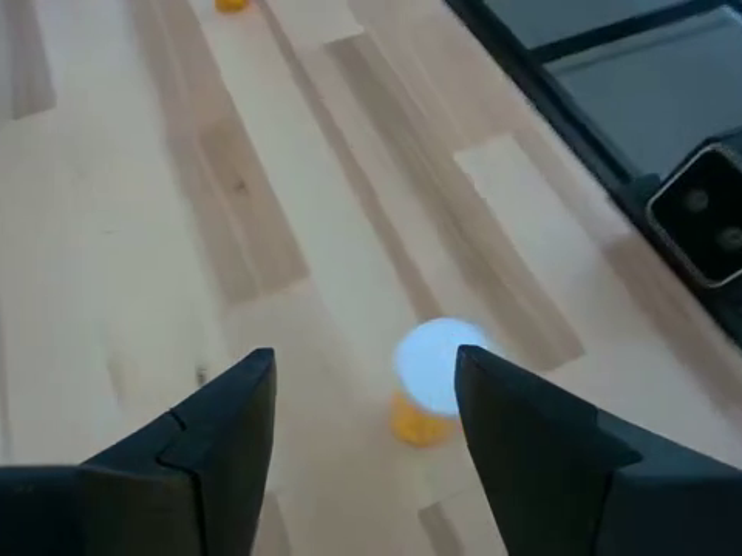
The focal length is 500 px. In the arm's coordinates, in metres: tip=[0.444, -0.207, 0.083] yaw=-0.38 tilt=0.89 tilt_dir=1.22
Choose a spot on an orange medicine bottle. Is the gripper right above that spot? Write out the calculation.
Orange medicine bottle: at (435, 385)
Going straight down, the gripper lands at: (356, 453)
Error right in the picture ≈ 0.019 m
Error up in the picture ≈ 0.004 m
Picture right, in the arm's axes = (cos(yaw), sin(yaw)) = (cos(-0.38), sin(-0.38)) = (0.929, -0.371)
Picture up, in the arm's axes = (-sin(yaw), cos(yaw)) = (0.371, 0.929)
Move = error right × picture right + error up × picture up = 0.019 × (0.929, -0.371) + 0.004 × (0.371, 0.929) = (0.019, -0.003) m
Goal = tip + move = (0.444, -0.207) + (0.019, -0.003) = (0.463, -0.210) m
Length of the move = √(0.019² + (-0.003)²) = 0.019 m
Lined up (within 0.02 m)? 0.019 < 0.02, so yes
